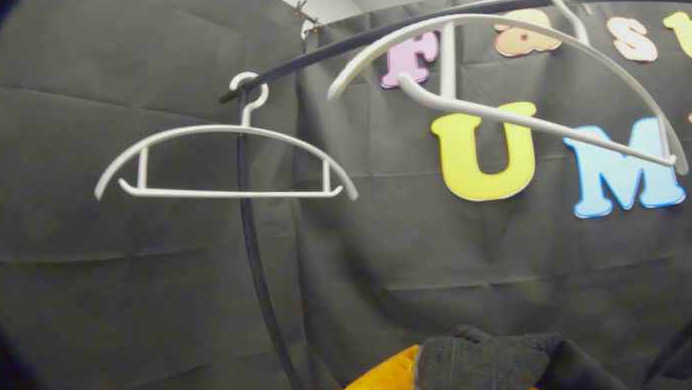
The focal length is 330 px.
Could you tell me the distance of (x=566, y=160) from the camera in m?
0.710

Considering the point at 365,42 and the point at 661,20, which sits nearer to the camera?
the point at 365,42

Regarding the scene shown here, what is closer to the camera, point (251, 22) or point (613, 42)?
point (613, 42)

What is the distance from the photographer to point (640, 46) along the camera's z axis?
57.6cm

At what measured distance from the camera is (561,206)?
700 mm

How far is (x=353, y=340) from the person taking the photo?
948mm

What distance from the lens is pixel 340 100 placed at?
1.099 m

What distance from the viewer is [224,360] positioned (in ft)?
2.437

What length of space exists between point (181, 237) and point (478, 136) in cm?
89.3

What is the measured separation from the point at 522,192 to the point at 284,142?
31.72 inches

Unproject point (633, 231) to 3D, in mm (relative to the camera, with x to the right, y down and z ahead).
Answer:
(714, 119, 562)

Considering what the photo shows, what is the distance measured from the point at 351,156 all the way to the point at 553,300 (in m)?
0.787

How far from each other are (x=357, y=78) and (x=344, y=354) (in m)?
1.081

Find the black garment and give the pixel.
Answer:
[485, 379]

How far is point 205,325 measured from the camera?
73.9 centimetres

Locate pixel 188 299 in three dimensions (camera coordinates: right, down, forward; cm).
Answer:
(-43.1, 30.0, 72.5)

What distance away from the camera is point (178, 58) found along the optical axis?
765mm

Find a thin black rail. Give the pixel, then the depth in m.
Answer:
(495,6), 0.236 m

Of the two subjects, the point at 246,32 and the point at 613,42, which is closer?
the point at 613,42
